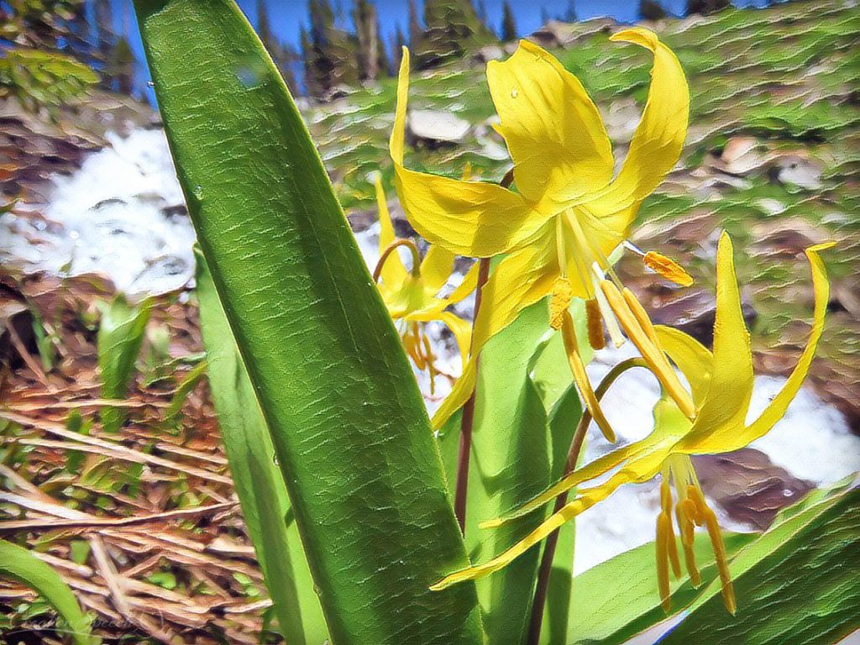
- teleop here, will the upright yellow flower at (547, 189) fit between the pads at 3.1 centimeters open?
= No
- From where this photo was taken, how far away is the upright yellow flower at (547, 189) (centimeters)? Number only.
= 13.7
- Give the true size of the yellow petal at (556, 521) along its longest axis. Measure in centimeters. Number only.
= 4.0
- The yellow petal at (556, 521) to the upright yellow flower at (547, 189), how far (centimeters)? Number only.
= 5.1
